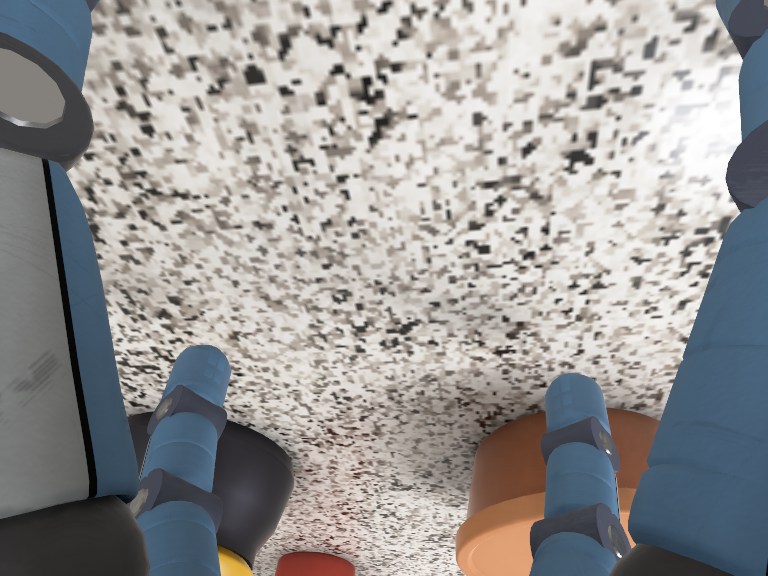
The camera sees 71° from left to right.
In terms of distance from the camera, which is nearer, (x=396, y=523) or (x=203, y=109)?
(x=203, y=109)

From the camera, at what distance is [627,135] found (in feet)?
0.445

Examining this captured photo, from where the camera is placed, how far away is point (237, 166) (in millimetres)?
151

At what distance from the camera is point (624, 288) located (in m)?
0.174

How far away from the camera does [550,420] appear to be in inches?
6.53

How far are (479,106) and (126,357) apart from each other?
0.577 ft

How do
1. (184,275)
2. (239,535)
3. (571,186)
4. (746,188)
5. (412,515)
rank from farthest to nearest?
(412,515)
(239,535)
(184,275)
(571,186)
(746,188)

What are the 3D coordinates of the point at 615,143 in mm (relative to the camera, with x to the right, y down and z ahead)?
(59, -37, 137)

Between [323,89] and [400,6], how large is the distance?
0.027 m

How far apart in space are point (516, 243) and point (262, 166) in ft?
0.256

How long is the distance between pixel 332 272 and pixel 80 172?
8.0 centimetres

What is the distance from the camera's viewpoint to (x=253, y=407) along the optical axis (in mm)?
247

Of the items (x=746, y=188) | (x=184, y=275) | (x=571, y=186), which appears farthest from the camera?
(x=184, y=275)

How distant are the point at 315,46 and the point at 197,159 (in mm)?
48

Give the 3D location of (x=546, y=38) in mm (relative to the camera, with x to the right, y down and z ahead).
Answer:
(36, -56, 120)

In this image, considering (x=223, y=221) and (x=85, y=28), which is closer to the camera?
(x=85, y=28)

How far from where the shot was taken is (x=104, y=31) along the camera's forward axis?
127 millimetres

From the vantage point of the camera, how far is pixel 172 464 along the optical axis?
134 mm

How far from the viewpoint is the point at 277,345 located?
0.692 feet

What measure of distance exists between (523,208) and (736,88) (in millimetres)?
56

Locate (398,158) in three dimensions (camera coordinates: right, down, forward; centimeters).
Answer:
(0.4, -3.5, 14.5)

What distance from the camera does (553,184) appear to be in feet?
0.485

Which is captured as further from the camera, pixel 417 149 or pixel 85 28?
pixel 417 149
